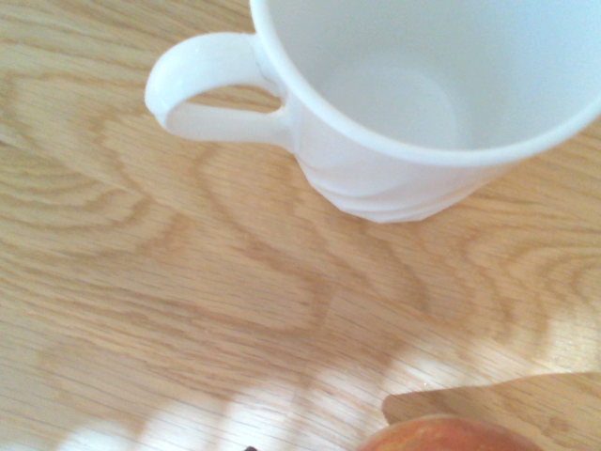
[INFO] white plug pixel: can't see any white plug
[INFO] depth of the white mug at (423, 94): 180 mm
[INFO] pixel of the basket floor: no basket floor in this image
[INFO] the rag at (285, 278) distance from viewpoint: not in frame
